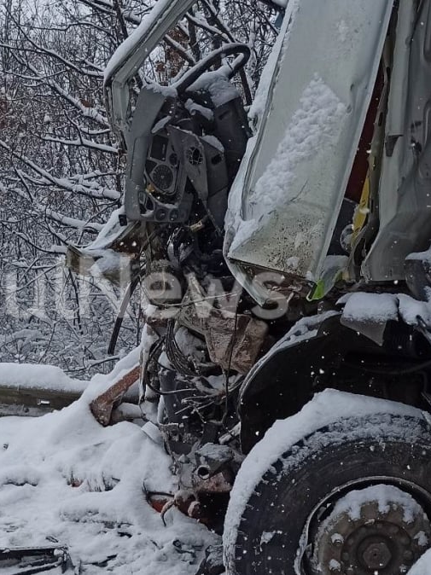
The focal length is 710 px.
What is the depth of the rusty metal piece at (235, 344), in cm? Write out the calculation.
Endpoints: (203, 332), (267, 332)
Actual span ≈ 29.4 cm
Span in the image = 267 - 203 = 64 px
Distance from the camera = focal length · actual span / span in the image = 710 · 29.4 / 64 = 326.2 cm
